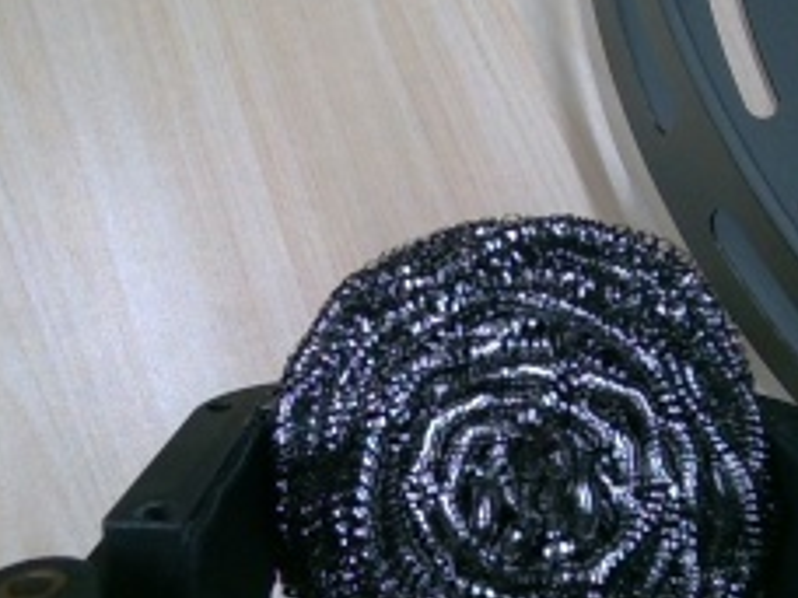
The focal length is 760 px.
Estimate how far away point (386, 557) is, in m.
0.067
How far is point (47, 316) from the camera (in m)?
0.183
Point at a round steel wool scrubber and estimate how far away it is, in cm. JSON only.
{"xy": [523, 449], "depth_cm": 6.5}
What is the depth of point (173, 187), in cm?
18.6
